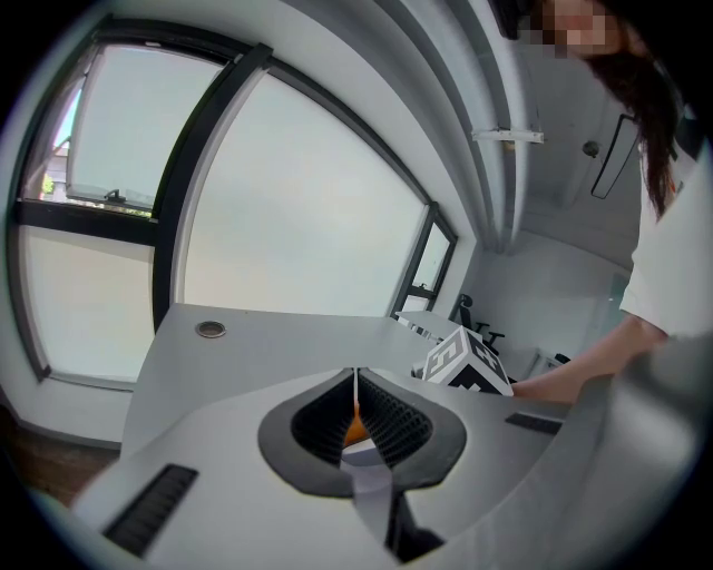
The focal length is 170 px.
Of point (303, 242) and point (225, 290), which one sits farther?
point (303, 242)

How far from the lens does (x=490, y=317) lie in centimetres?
229.1

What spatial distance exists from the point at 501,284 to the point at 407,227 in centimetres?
214.9

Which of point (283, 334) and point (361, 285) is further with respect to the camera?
point (361, 285)

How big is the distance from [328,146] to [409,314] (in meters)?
1.23

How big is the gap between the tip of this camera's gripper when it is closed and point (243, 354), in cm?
28.9

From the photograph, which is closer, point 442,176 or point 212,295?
point 212,295

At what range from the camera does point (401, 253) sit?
143.9cm

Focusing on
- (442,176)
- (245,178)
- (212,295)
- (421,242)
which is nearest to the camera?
(245,178)

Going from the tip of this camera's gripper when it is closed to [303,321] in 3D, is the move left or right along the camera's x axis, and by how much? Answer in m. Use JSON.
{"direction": "left", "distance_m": 0.175}

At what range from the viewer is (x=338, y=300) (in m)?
1.16

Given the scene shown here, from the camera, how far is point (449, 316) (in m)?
2.05

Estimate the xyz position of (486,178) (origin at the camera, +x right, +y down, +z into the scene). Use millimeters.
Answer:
(1077, -893, 1050)

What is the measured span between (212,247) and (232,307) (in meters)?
0.30

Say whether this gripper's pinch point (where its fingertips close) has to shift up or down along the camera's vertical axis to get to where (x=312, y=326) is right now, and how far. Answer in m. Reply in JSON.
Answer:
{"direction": "down", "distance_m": 0.072}

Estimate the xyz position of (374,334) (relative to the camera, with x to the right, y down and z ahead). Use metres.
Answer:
(0.068, 0.181, 0.607)

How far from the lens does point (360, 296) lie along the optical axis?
50.69 inches

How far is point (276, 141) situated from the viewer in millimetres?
584

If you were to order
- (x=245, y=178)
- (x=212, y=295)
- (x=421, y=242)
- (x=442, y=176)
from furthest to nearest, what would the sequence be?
(x=421, y=242) > (x=442, y=176) > (x=212, y=295) > (x=245, y=178)

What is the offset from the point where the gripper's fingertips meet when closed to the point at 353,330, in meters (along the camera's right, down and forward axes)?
(-0.018, 0.103, 0.470)

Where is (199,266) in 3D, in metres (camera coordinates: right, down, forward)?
(-0.675, -0.083, 0.570)

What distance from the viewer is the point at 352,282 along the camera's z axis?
3.878ft

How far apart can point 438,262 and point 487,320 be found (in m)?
1.46

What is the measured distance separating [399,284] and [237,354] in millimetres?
1425

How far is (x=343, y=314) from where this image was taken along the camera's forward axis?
4.045ft

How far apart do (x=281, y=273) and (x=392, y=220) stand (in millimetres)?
898

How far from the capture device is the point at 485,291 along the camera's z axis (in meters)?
2.39
